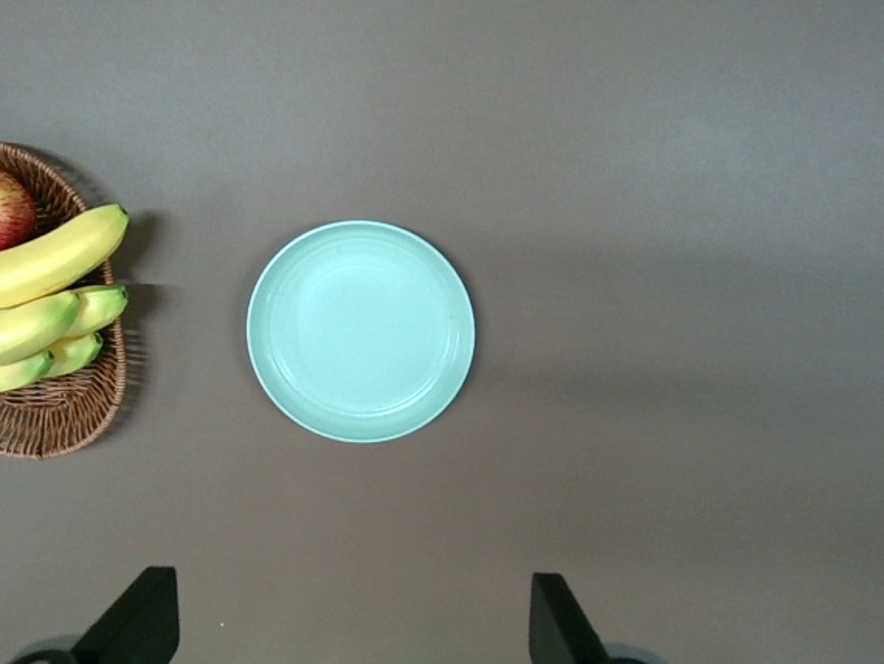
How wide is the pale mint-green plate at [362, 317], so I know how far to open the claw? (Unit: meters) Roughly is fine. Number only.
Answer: 0.20
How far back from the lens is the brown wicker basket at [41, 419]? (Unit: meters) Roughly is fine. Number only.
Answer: 0.57
